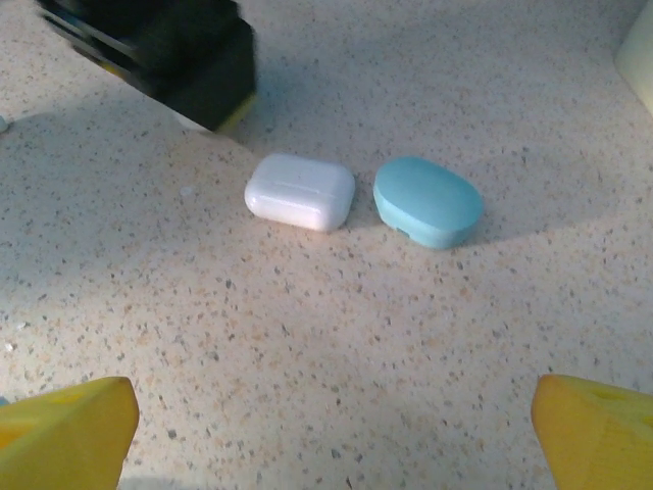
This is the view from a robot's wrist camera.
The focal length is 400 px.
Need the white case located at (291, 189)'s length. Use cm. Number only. 5.7
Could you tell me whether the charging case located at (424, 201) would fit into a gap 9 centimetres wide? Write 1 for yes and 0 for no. 1
